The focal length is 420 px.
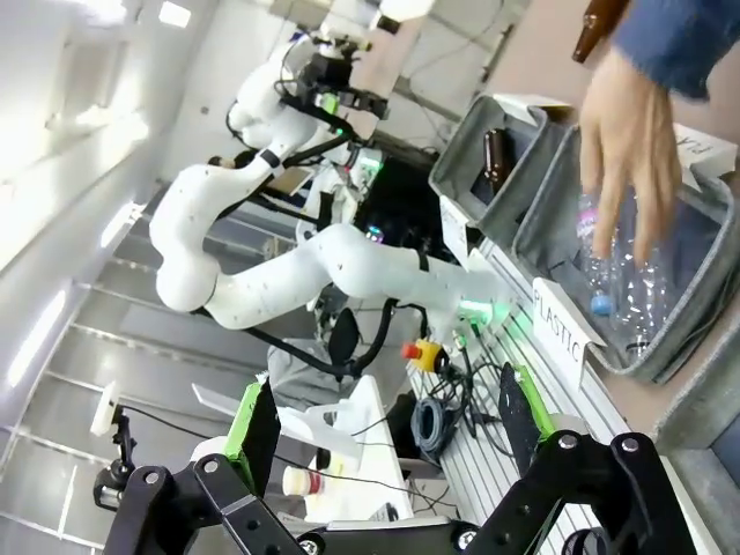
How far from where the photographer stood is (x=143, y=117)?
3.739 meters

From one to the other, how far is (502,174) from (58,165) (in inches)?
114.78

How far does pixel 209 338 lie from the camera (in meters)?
3.487

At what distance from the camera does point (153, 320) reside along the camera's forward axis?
3323 millimetres

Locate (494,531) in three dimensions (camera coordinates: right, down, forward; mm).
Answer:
(24, 48, 71)

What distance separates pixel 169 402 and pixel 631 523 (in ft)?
10.528

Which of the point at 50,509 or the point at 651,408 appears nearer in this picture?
the point at 651,408

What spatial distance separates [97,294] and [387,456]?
3.392 meters

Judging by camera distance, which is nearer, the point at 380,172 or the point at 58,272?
the point at 380,172

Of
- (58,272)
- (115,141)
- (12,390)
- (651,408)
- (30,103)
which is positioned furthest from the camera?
(115,141)

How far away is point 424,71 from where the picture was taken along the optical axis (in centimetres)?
212.7

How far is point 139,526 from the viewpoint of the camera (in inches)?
2.86

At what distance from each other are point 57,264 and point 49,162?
96.0 centimetres

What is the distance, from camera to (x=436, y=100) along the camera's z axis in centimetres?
220.7

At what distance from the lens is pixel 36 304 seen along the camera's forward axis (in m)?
2.455

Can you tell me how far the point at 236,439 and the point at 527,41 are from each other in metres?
0.981

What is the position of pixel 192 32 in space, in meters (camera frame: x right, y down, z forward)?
(-2.120, -3.021, 4.071)

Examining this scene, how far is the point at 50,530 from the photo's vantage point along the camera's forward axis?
153.0 centimetres

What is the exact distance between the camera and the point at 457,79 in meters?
2.169

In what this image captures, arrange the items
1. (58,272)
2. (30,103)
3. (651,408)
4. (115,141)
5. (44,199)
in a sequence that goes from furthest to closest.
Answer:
1. (115,141)
2. (58,272)
3. (44,199)
4. (30,103)
5. (651,408)

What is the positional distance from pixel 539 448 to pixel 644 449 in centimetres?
2.9

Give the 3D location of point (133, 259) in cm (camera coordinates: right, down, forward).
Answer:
(-241.0, -27.3, 382.1)

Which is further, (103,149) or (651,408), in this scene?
(103,149)
